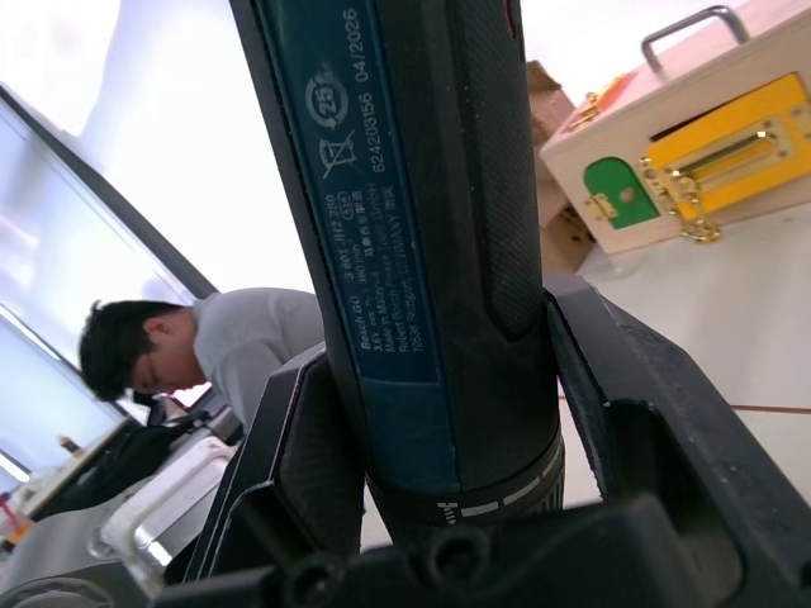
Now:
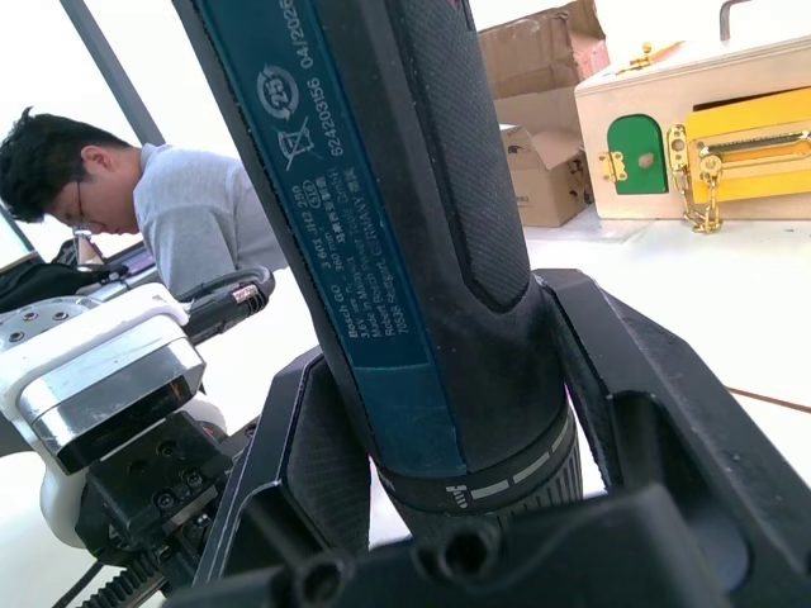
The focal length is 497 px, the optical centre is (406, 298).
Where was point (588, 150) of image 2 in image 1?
[573, 199]
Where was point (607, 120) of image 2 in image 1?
[580, 170]
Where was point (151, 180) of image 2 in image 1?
[206, 331]
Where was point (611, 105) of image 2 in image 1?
[578, 156]
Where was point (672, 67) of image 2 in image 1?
[617, 112]
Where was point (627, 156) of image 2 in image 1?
[610, 195]
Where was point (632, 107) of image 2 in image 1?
[597, 152]
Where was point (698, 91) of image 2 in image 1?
[649, 125]
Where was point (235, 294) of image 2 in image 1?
hidden
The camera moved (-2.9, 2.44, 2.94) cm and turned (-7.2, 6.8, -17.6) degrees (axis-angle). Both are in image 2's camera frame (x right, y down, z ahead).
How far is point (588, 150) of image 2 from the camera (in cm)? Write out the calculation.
Same point in image 1: (573, 199)
Lens distortion: small
Without the rotation = (573, 199) rotated by (7.2, -6.8, 17.6) degrees = (545, 184)
Parallax in x = 545 - 588 = -43 px
Pixels from centre = 545 - 406 = 139 px
Depth = (focal length * move right - pixels from centre * move ahead) / parallax = (497 * (-2.9) - 139 * 2.94) / (-43) = (-1441.3 - 408.66) / (-43) = -1849.96 / (-43) = 43.0 cm
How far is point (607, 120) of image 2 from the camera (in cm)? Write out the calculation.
Same point in image 1: (580, 170)
Lens distortion: small
Without the rotation = (580, 170) rotated by (7.2, -6.8, 17.6) degrees = (561, 159)
Parallax in x = 561 - 607 = -46 px
Pixels from centre = 561 - 406 = 155 px
Depth = (focal length * move right - pixels from centre * move ahead) / parallax = (497 * (-2.9) - 155 * 2.94) / (-46) = (-1441.3 - 455.7) / (-46) = -1897 / (-46) = 41.2 cm
